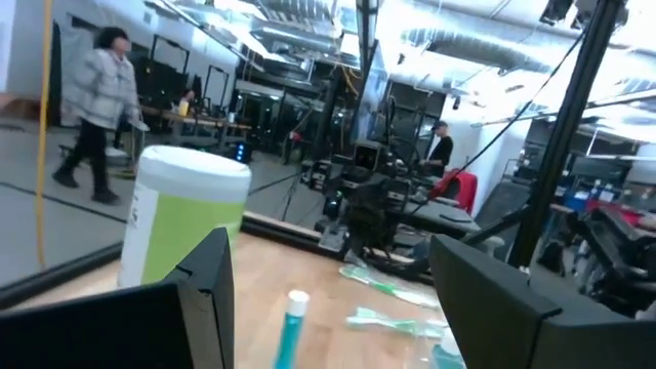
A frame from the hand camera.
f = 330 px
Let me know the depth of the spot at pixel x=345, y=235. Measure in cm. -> 85.9 cm
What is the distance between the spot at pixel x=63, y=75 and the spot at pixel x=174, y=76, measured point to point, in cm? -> 181.5 cm
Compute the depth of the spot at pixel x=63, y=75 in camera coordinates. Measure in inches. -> 189.4 in
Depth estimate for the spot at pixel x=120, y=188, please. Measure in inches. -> 136.4 in
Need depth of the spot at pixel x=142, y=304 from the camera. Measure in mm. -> 46 mm
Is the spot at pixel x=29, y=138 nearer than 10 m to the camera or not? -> yes
